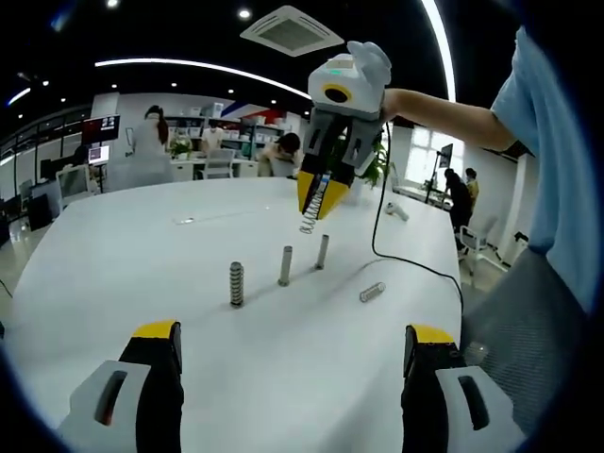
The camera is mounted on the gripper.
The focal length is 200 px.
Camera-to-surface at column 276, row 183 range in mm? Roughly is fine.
About 1117 millimeters
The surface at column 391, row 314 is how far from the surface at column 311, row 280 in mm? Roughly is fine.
About 128 millimeters
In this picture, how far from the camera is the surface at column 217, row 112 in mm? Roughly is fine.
About 4429 millimeters
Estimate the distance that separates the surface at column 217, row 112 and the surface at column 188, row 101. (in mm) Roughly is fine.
About 978 millimeters
